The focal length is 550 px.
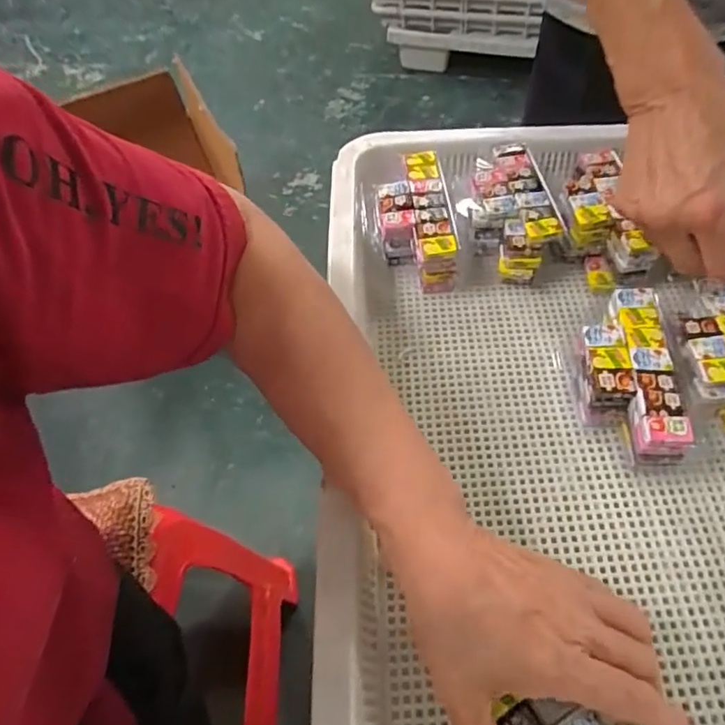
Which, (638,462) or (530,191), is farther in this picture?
(530,191)

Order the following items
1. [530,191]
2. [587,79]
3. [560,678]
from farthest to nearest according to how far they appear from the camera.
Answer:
[587,79]
[530,191]
[560,678]

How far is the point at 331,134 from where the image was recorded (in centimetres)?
169.0

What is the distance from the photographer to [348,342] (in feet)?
1.02

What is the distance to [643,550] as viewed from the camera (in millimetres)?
321

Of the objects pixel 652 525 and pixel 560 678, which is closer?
pixel 560 678

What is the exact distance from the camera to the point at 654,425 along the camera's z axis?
0.31 meters

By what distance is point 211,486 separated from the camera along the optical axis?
1142 mm

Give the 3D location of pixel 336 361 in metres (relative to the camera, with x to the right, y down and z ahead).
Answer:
(-0.012, -0.002, 0.304)

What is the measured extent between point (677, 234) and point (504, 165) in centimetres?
17.8

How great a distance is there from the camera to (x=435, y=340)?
0.42 metres

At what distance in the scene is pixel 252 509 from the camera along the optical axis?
43.81 inches

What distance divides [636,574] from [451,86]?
1884 millimetres

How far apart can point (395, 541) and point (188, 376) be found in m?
1.09

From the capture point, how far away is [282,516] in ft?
3.62

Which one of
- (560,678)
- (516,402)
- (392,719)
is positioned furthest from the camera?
(516,402)

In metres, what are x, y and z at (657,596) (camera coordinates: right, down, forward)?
(0.171, 0.134, 0.307)

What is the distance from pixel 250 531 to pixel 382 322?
2.534 feet

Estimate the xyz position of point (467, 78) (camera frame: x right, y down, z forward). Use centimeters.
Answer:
(36.7, -97.2, 181.3)

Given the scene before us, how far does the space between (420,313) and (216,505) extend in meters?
0.82

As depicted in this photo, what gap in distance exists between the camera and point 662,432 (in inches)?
12.17

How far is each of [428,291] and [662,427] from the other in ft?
0.66

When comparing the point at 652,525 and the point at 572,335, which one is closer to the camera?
the point at 652,525
